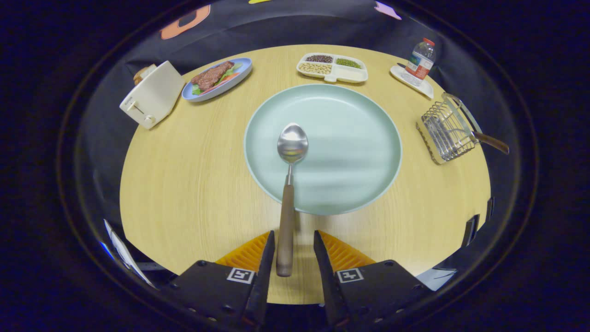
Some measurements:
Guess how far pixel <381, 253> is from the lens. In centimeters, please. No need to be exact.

14

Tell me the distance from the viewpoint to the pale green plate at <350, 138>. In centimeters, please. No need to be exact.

19

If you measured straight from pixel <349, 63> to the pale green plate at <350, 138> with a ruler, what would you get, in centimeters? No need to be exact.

27

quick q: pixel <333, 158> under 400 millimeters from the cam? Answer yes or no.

yes

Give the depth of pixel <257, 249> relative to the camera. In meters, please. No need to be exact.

0.10

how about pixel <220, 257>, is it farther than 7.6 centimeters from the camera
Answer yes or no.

yes

